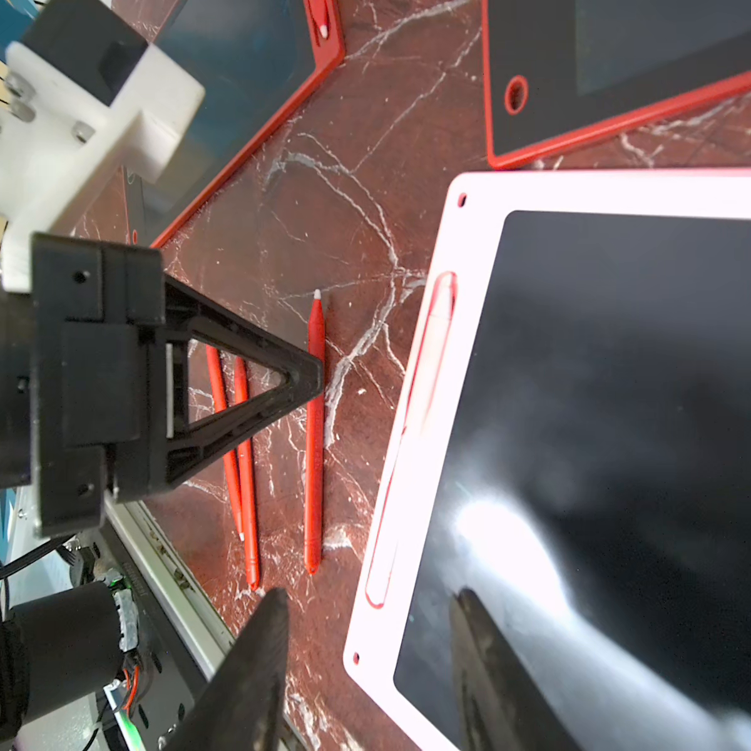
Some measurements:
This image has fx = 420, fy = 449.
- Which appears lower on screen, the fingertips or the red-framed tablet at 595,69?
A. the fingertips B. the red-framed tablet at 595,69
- A
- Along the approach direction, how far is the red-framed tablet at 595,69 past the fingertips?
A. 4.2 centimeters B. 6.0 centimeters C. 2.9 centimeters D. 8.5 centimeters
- D
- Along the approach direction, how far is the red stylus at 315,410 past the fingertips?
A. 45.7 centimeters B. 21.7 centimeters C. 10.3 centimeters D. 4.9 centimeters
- C
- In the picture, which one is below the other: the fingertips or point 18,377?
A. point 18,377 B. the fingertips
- B
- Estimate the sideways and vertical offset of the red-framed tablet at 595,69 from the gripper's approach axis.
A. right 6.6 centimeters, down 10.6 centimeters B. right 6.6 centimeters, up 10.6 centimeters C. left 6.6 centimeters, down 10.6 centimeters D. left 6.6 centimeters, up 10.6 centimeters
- B
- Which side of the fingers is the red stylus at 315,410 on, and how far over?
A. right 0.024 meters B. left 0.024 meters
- B
